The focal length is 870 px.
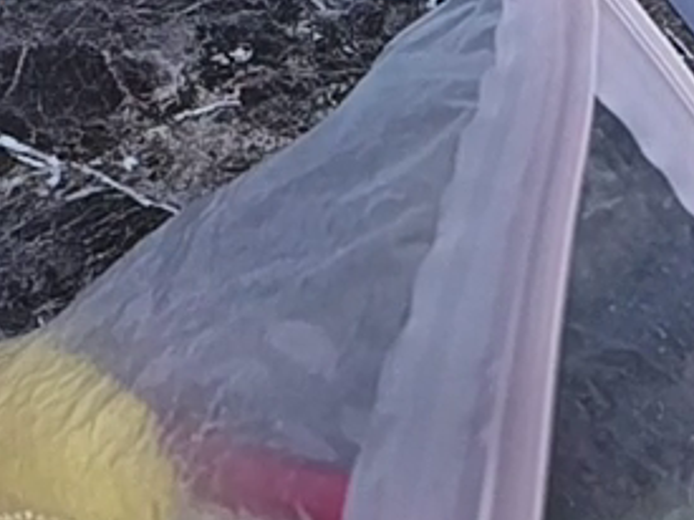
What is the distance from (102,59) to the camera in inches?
18.36

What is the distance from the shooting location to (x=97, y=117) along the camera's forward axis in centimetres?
44.6

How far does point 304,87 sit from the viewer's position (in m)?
0.512

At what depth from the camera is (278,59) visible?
1.692 feet
